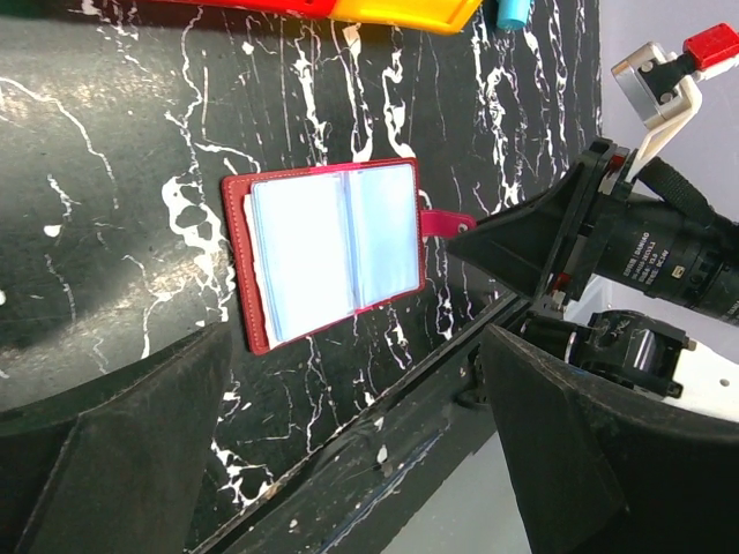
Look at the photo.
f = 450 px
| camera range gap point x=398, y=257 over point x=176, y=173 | 0.113 m |
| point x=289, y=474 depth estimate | 0.306 m |
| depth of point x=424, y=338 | 0.389 m |
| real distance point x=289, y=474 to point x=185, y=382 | 0.222 m |
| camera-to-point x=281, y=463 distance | 0.299 m |
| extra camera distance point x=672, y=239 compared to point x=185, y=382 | 0.142 m |
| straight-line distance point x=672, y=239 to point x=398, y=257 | 0.172 m |
